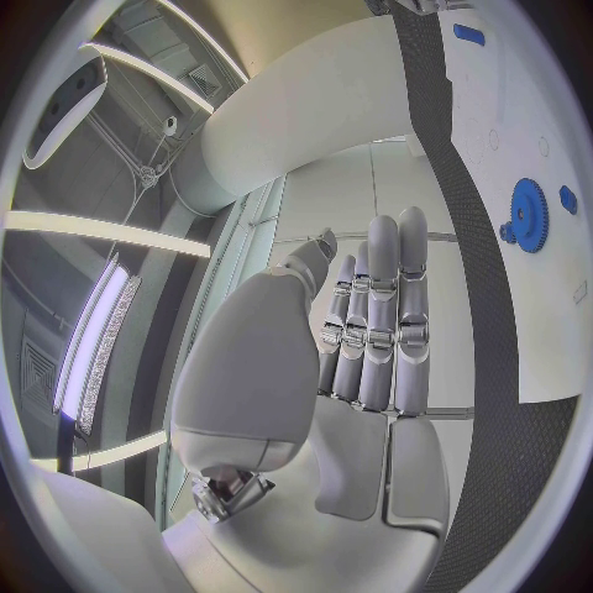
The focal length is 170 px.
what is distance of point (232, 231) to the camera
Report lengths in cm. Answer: 183.4 centimetres.
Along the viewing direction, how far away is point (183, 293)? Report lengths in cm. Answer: 162.0 centimetres.
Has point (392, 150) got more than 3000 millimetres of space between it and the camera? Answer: No.
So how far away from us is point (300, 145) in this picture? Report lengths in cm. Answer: 95.0 centimetres.
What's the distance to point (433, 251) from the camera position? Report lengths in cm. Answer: 82.2 centimetres.
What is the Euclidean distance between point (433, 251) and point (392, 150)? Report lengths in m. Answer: 0.850 metres.
